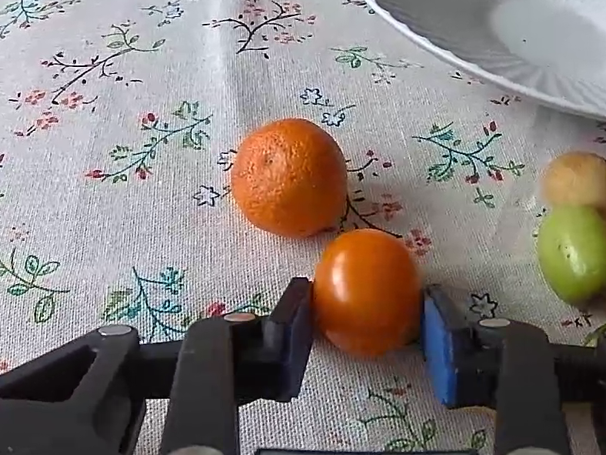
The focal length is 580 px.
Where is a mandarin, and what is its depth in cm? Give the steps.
Position in the image: (289, 177)
Edge pixels: (288, 118), (288, 238)
Span in pixels = 238 − 118 = 120 px
True span ≈ 3.7 cm
Distance = focal length × true span ÷ span in pixels = 580 × 3.7 ÷ 120 = 17.9 cm
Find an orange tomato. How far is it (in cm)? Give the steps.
Position in the image: (366, 291)
Edge pixels: (364, 359), (370, 229)
Span in pixels = √((370 − 364)² + (359 − 229)²) = 130 px
True span ≈ 3.5 cm
Distance = focal length × true span ÷ span in pixels = 580 × 3.5 ÷ 130 = 15.6 cm
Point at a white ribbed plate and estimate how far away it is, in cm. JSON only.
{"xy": [553, 21], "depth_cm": 27.8}
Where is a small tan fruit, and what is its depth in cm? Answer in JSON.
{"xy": [581, 179], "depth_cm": 18.5}
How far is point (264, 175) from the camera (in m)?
0.167
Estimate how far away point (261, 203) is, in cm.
16.7
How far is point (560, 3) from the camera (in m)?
0.289
